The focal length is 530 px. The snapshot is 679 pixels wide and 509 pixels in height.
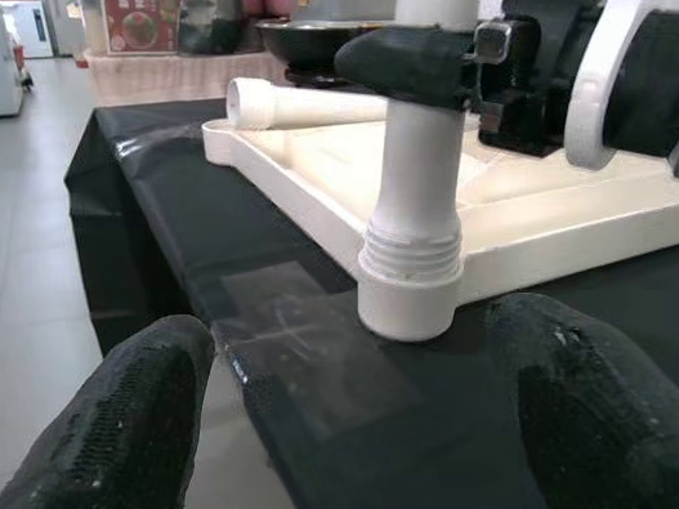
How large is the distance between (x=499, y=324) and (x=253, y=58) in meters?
1.333

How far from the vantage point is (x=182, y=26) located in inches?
48.62

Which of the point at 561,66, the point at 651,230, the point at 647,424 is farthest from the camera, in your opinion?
the point at 651,230

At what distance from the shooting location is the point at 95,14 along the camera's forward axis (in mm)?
1175

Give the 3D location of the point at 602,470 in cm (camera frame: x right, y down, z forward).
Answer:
(3.3, 2.8, 6.6)

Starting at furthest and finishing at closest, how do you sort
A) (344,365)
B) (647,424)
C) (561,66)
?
(344,365), (561,66), (647,424)

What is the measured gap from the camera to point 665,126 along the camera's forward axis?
0.155 m

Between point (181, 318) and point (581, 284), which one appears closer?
point (181, 318)

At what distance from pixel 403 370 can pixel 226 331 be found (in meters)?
0.097

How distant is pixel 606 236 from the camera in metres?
0.320

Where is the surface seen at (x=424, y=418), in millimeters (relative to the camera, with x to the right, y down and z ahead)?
(37, 73, 229)

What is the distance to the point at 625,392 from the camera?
6.7cm

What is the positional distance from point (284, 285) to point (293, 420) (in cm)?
10.3

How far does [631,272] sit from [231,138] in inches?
12.90

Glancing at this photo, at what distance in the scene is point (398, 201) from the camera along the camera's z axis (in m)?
0.244

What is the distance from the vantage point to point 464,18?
19.7 cm

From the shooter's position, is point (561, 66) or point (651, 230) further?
point (651, 230)

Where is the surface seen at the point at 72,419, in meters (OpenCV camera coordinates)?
(-0.034, 0.021, 0.064)

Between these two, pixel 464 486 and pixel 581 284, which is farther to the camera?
pixel 581 284

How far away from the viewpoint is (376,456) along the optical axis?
8.35 inches

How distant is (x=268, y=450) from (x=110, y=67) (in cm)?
119.3

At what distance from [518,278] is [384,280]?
0.301 ft

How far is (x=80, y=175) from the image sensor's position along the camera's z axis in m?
0.719
